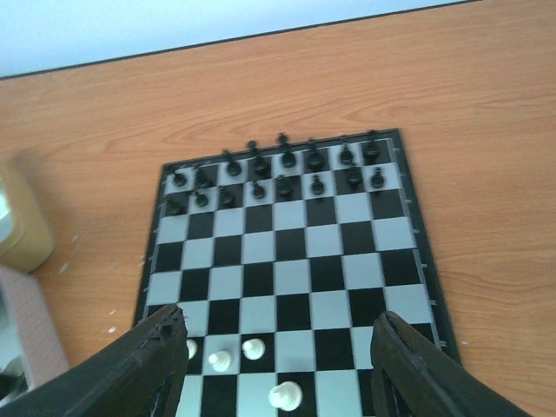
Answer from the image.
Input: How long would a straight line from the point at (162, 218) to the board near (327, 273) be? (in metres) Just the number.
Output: 0.192
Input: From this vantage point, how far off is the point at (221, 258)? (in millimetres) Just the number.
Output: 334
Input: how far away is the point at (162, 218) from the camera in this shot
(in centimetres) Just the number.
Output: 37.5
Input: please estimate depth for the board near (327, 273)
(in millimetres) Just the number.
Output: 305
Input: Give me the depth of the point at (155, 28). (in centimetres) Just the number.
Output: 56.8
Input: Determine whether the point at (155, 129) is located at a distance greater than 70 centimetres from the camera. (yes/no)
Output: no
